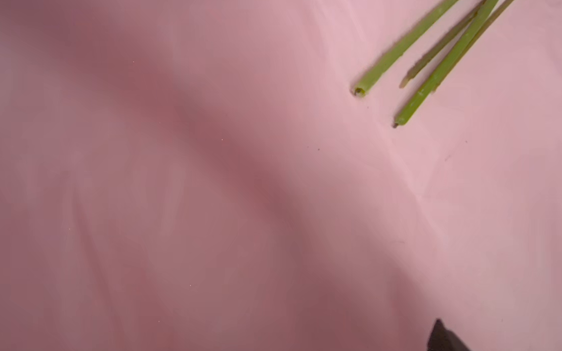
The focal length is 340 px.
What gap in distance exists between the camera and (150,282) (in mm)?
118

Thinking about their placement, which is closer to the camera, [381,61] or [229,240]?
[229,240]

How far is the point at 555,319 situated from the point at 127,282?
0.764 ft

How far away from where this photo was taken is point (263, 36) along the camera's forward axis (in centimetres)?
13.6

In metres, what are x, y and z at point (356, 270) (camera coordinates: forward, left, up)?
(0.146, -0.033, -0.038)

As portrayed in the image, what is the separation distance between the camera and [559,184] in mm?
204

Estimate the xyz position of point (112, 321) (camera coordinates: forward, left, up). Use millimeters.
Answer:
(113, 52, -42)

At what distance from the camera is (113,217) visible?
0.376ft

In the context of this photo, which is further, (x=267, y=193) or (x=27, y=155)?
(x=267, y=193)

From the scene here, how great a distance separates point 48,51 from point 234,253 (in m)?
0.085

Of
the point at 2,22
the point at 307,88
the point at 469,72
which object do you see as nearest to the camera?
the point at 2,22

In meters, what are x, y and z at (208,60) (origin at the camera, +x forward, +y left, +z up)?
(0.128, 0.026, 0.040)

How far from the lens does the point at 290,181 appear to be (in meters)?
0.137

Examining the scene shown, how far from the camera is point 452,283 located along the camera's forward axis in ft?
0.543

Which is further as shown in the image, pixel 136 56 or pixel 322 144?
pixel 322 144

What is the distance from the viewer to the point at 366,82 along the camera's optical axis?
5.89 inches

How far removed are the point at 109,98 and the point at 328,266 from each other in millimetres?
99

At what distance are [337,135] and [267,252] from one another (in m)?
0.054

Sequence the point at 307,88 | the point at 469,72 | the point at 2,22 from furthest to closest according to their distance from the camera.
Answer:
1. the point at 469,72
2. the point at 307,88
3. the point at 2,22

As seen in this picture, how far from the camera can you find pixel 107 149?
11.5cm

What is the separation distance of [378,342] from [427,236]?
51mm

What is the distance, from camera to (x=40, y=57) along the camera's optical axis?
11.0cm
